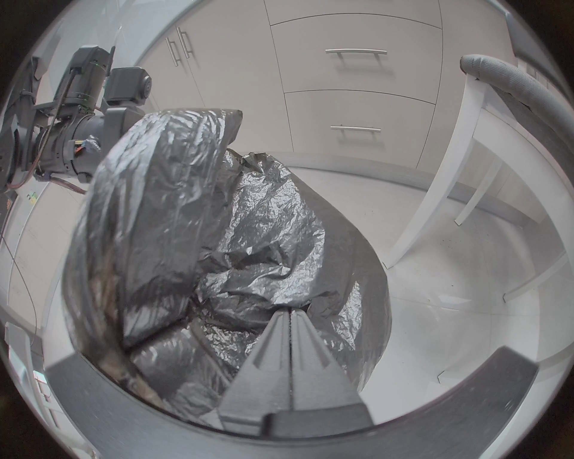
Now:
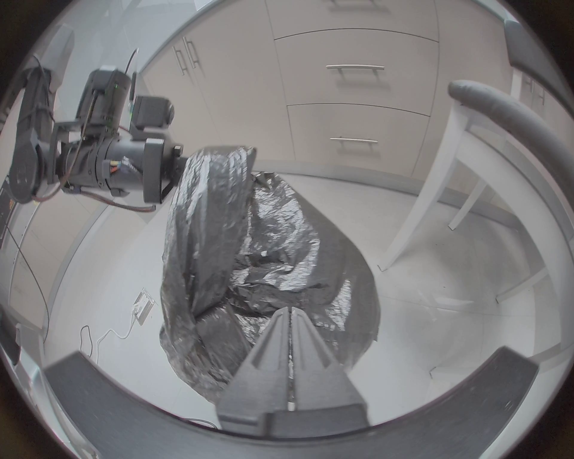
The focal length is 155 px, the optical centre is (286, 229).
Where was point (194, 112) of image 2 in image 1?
[188, 104]
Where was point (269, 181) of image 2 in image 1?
[260, 163]
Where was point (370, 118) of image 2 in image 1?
[373, 105]
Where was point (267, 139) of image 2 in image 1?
[264, 129]
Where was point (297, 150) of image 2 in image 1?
[296, 141]
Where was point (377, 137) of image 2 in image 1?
[380, 125]
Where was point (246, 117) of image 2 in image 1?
[241, 107]
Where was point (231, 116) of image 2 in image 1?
[225, 106]
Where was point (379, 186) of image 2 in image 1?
[382, 179]
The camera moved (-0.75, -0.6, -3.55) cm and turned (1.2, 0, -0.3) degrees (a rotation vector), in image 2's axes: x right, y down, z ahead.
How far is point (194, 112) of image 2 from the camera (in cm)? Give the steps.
Same point in image 1: (188, 104)
Lens distortion: too large to triangulate
Depth by eye ≈ 55.7 cm
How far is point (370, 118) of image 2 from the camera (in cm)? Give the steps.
Same point in image 1: (373, 105)
Lens distortion: too large to triangulate
Depth by eye ≈ 37.3 cm
